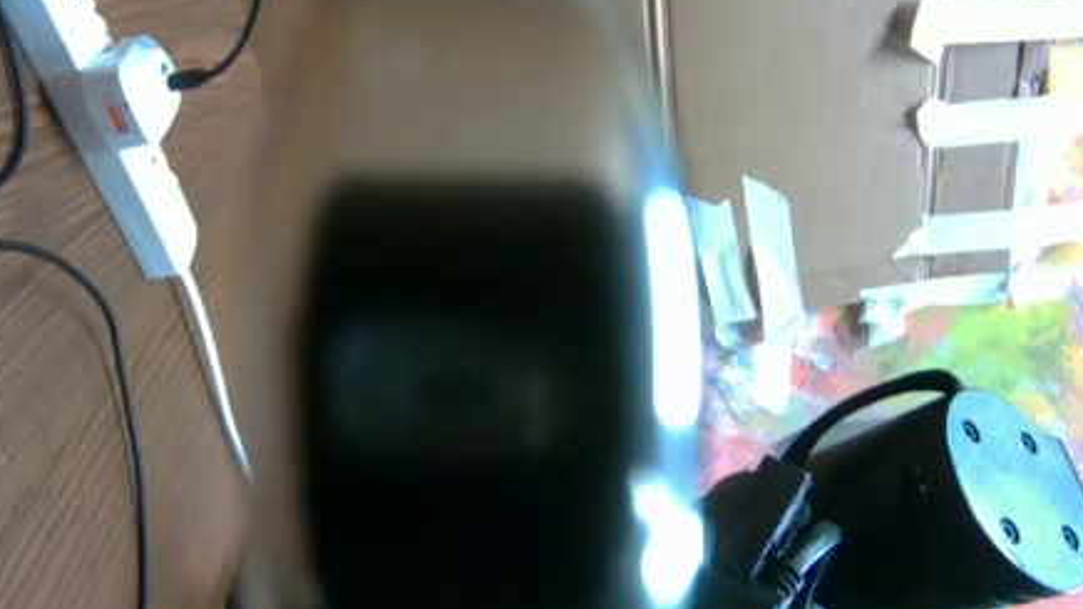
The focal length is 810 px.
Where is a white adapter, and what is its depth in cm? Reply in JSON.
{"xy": [103, 78], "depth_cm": 44.0}
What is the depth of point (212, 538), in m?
0.584
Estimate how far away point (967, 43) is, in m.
0.899
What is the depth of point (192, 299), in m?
0.588
